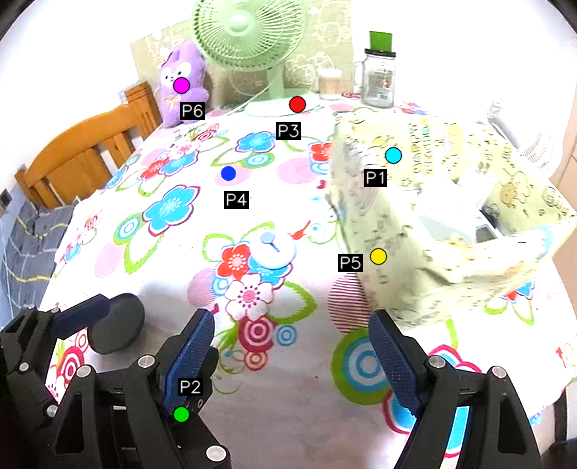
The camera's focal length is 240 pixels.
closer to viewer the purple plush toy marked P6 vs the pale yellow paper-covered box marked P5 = pale yellow paper-covered box
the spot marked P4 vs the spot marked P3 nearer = spot marked P4
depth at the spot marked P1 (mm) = 201
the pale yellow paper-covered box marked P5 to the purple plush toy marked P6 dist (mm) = 572
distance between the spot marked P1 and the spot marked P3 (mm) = 328
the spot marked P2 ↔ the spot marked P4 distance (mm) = 291
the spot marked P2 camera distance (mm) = 68
